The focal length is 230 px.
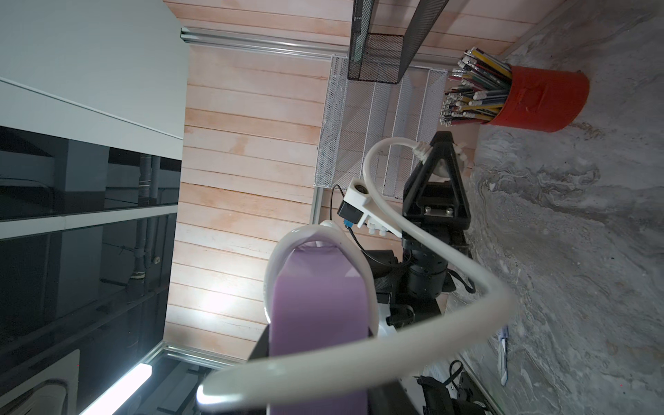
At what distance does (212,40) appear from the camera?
734mm

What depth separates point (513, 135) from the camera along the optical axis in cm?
50.5

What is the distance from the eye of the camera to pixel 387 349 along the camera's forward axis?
7.4 centimetres

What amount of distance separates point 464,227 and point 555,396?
1.093 feet

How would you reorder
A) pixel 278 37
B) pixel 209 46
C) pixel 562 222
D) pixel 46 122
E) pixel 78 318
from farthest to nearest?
pixel 78 318 > pixel 46 122 > pixel 209 46 > pixel 278 37 > pixel 562 222

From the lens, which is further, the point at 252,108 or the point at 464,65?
the point at 252,108

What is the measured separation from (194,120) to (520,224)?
937 mm

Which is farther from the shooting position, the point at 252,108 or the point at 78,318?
the point at 78,318

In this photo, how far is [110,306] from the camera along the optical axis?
2.131m

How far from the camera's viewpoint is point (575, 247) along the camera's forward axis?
0.349m

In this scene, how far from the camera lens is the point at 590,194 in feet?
1.104

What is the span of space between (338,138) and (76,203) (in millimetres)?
2222

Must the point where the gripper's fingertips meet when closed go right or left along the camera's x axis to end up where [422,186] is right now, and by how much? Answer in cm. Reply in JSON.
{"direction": "right", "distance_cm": 10.7}

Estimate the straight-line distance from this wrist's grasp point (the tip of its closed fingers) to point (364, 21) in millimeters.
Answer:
469

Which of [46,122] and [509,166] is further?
[46,122]

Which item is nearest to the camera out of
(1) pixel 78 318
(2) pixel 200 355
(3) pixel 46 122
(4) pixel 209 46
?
(4) pixel 209 46

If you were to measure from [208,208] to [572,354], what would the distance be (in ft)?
2.985

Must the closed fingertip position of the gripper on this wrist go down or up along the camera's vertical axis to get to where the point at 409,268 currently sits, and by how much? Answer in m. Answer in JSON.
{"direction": "down", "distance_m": 0.030}

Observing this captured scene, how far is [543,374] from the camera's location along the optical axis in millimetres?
372

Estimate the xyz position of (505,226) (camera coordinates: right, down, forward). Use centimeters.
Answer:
(39.8, 4.3, 49.2)

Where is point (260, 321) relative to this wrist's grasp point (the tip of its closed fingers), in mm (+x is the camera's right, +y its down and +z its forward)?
(-206, 332, 721)

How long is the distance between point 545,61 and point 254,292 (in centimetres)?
93.1

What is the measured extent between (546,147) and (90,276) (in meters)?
2.918

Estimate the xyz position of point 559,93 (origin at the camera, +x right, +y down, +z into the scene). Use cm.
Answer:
(38.2, -16.5, 36.8)

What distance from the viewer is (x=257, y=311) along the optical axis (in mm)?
815

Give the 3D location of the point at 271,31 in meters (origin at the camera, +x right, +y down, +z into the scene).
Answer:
(-0.138, -0.476, 0.684)

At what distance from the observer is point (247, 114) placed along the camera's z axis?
2.518 feet
